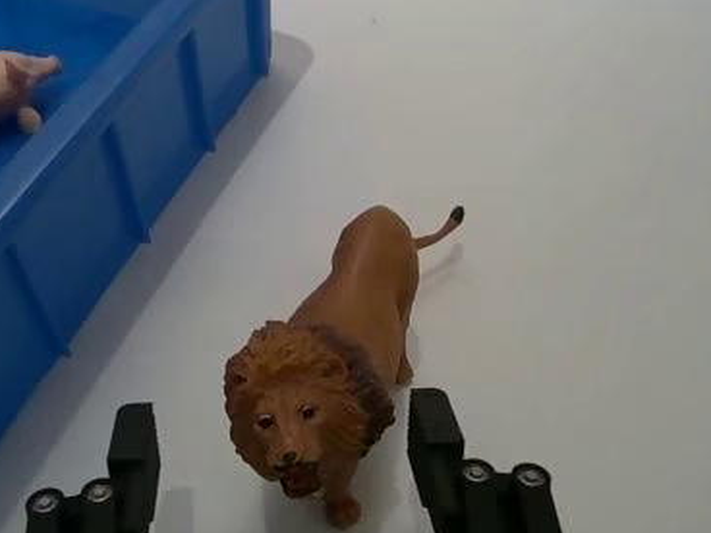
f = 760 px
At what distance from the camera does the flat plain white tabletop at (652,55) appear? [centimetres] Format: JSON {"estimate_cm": 32.2}
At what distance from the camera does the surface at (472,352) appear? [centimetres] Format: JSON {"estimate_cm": 23.0}
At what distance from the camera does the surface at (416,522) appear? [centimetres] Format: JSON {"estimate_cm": 19.8}
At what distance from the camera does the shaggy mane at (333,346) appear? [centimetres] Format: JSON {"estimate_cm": 15.1}
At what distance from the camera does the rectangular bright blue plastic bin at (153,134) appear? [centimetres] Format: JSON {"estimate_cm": 23.0}
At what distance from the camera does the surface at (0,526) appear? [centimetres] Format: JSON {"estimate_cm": 18.8}
